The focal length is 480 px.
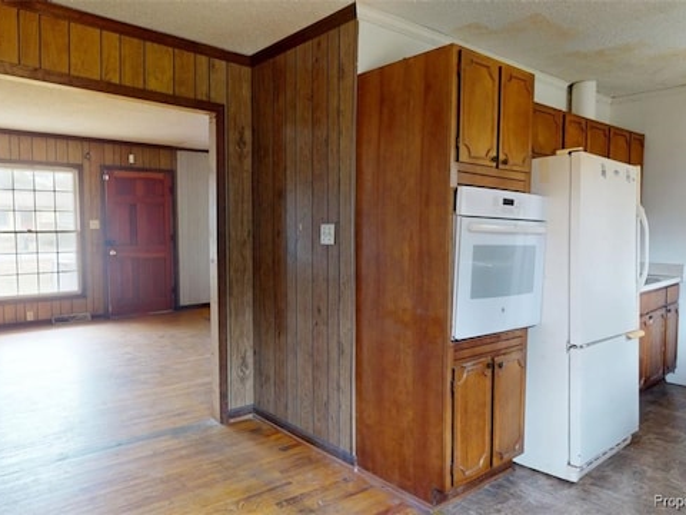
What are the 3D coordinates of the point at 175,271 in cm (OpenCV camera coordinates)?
(-262, 21, 743)

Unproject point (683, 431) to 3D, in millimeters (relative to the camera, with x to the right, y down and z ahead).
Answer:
(2253, 1150, 3297)

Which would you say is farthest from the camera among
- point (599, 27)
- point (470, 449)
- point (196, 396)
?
point (196, 396)

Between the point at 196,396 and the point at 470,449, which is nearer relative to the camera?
the point at 470,449

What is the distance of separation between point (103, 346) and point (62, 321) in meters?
1.67

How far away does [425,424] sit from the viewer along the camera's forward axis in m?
2.34

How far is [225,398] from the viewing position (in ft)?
10.9

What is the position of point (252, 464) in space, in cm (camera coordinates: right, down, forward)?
(-52, 118, 274)

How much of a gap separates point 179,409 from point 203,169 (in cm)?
495

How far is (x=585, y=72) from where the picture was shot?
3.87 m

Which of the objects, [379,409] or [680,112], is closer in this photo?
[379,409]

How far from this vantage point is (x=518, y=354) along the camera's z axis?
2.64 m

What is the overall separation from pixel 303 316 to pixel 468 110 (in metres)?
1.52

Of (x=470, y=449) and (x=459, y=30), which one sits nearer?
(x=470, y=449)

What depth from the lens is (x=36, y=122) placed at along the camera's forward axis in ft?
18.1

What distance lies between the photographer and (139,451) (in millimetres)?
2847

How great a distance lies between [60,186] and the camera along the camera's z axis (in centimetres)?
652

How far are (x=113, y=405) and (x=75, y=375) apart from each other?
3.14 ft

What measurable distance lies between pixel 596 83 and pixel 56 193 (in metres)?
6.54

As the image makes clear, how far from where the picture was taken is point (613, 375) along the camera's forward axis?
9.31 ft

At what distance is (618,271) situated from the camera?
2.83m

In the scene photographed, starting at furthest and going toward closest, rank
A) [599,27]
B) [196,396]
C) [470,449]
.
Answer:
1. [196,396]
2. [599,27]
3. [470,449]

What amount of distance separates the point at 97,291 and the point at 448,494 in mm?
5993
